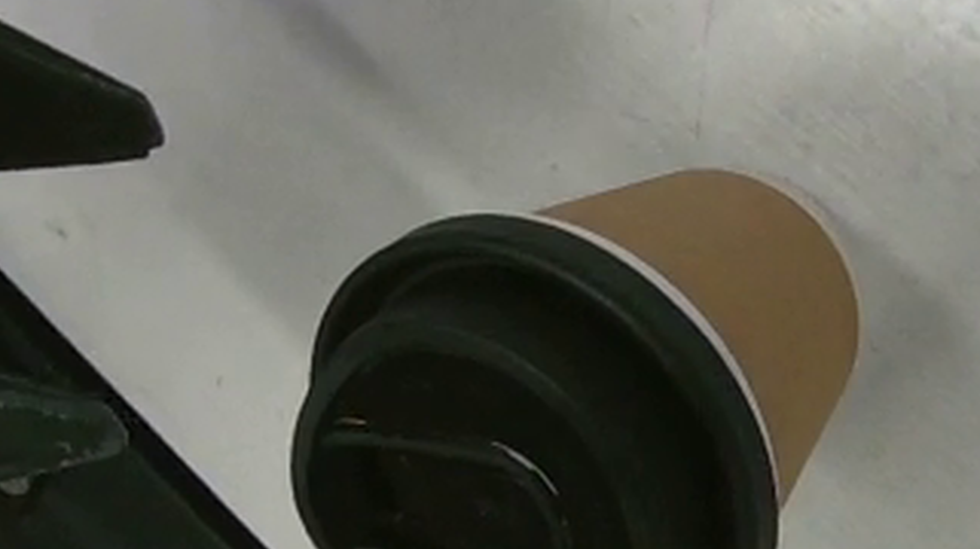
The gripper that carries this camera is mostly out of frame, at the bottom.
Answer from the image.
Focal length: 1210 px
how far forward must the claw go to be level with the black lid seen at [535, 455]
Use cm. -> 2.8 cm
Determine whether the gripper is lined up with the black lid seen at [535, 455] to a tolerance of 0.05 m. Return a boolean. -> true
